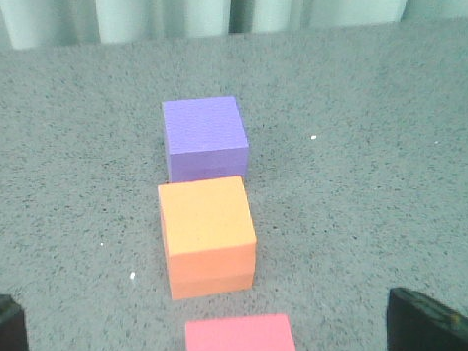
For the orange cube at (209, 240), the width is 2.3 inches.
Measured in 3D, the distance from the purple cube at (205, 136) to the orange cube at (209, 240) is 3.9 inches.
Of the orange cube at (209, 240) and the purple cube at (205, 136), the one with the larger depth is the purple cube.
